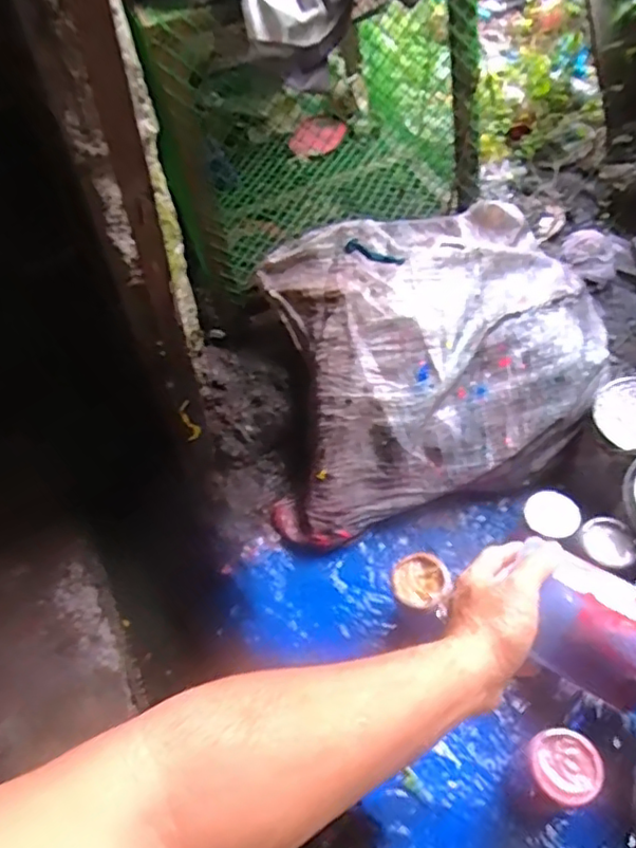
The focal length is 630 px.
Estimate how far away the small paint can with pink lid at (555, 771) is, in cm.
90.0
